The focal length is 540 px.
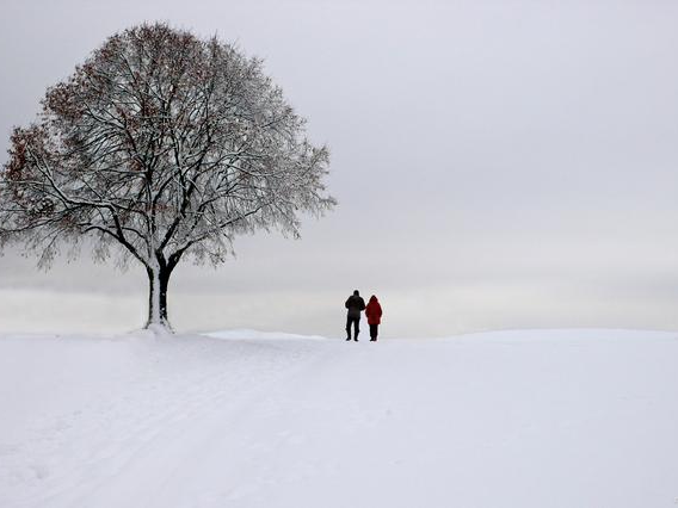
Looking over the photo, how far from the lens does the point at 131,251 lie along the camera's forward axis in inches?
796

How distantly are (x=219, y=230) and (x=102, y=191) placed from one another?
4.58 m

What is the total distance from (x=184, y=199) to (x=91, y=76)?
542 cm

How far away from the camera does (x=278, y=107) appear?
21.5 metres

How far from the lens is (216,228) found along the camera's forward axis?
65.7 ft

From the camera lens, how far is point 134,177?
2045cm

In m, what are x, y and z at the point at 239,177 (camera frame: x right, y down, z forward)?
(-3.88, -3.00, 21.02)

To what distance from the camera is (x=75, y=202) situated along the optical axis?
61.1 feet

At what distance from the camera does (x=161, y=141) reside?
19559mm

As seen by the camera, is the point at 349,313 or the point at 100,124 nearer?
the point at 100,124

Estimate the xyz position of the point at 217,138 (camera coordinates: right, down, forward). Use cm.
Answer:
(-446, -425, 1993)

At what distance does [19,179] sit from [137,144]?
4022 millimetres

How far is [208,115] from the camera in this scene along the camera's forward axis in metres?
19.8

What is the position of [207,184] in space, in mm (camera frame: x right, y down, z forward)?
(-5145, -2724, 21095)

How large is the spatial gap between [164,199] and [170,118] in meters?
3.79

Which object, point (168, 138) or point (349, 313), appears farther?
point (349, 313)

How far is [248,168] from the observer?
68.4ft

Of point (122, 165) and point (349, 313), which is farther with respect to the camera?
point (349, 313)

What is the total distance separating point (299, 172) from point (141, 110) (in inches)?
240

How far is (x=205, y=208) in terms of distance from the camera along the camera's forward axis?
20.7 meters

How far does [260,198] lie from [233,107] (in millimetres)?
3577
